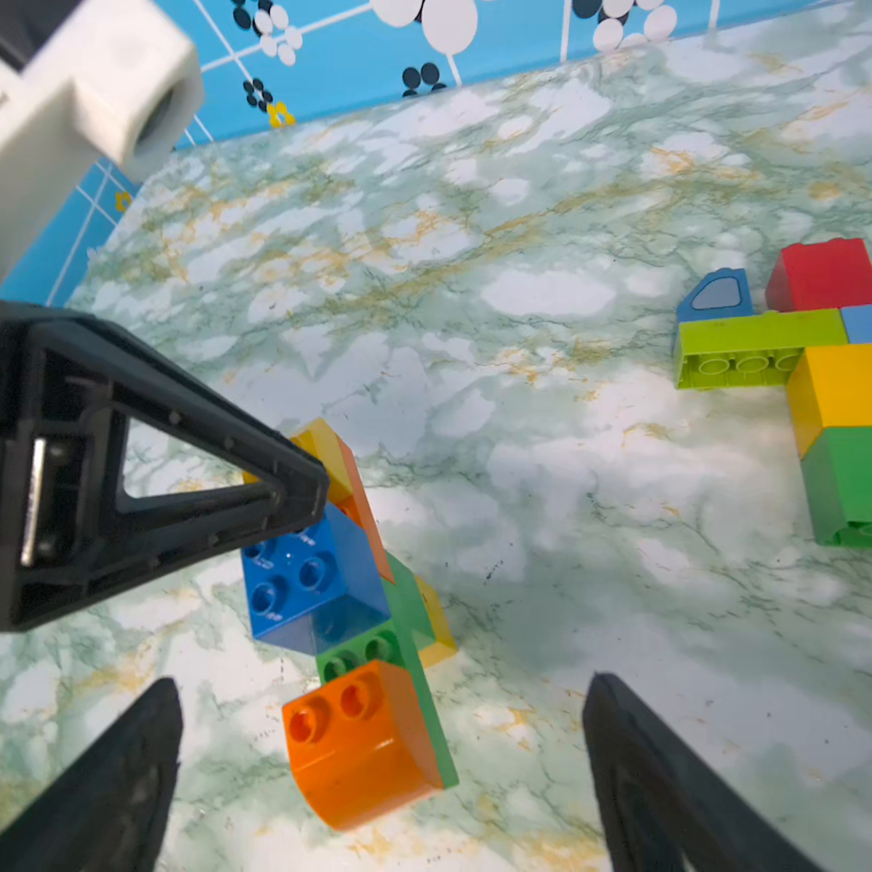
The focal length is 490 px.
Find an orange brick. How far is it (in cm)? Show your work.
Location: (365, 767)
Edges: (332, 681), (388, 812)
Apparent size = √((388 - 332)² + (812 - 681)²) = 142 px
Physical size ≈ 3.6 cm
Distance = focal length · physical size / apparent size = 490 · 3.6 / 142 = 12.4 cm
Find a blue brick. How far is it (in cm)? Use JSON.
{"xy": [316, 594], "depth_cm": 13.8}
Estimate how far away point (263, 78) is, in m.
0.569
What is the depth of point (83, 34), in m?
0.102
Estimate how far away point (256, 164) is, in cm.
57.8
